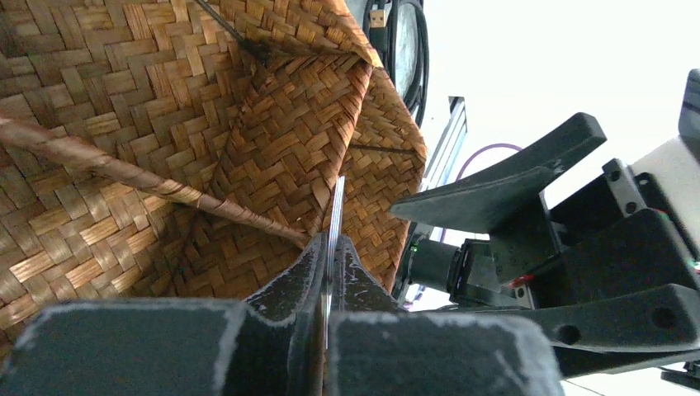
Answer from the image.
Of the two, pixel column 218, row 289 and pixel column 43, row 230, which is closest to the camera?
Pixel column 43, row 230 is closer.

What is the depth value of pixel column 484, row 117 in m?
Somewhere near 0.62 m.

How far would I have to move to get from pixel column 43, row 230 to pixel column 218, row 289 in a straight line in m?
The distance is about 0.07 m.

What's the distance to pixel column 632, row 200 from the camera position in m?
Its depth is about 0.17 m.

